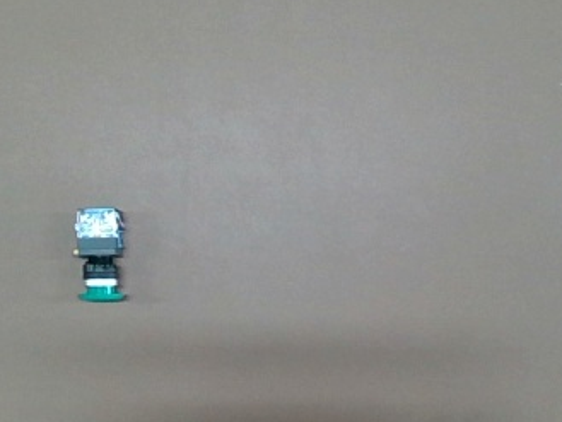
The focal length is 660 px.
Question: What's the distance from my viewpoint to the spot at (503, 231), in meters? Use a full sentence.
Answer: Looking through the camera, the spot at (503, 231) is about 0.596 meters away.

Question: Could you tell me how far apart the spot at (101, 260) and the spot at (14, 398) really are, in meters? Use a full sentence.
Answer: Measured in 3D, the distance from the spot at (101, 260) to the spot at (14, 398) is 0.153 meters.

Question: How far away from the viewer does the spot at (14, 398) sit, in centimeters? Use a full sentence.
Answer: The distance between the lens and the spot at (14, 398) is 57.1 centimeters.

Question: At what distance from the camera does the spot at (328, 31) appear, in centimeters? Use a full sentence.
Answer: The estimated depth of the spot at (328, 31) from the camera is 59.3 centimeters.

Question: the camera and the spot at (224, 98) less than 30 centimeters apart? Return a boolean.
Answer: false

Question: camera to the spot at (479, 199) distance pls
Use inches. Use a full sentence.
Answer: Seen from the camera, the spot at (479, 199) lies at a depth of 23.4 inches.

